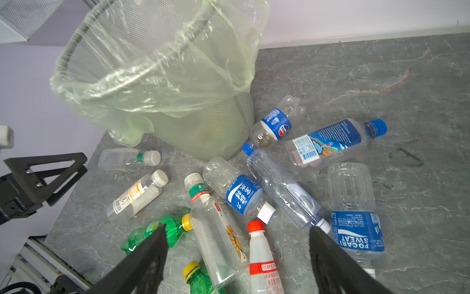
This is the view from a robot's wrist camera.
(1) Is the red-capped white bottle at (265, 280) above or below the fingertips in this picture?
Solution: Below
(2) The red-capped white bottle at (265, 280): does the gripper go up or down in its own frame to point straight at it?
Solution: Down
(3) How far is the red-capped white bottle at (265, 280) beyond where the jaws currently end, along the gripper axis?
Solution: 76 millimetres
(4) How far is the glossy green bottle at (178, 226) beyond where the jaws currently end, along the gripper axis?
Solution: 176 millimetres
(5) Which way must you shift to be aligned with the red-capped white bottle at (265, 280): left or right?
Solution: Right
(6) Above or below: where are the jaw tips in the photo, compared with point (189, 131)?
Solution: Below
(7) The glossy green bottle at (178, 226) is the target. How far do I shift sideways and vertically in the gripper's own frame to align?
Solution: Left: 122 millimetres; down: 219 millimetres
